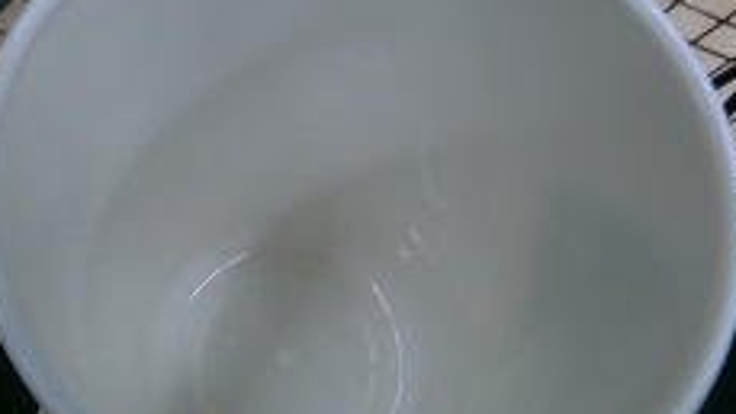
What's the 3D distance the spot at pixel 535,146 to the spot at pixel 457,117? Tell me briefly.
Close to 11 millimeters.

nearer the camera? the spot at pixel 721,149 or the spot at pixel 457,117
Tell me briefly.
The spot at pixel 721,149 is nearer the lens.

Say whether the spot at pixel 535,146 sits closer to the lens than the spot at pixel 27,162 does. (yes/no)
No

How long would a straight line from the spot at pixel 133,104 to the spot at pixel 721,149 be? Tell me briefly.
It comes to 59 millimeters.

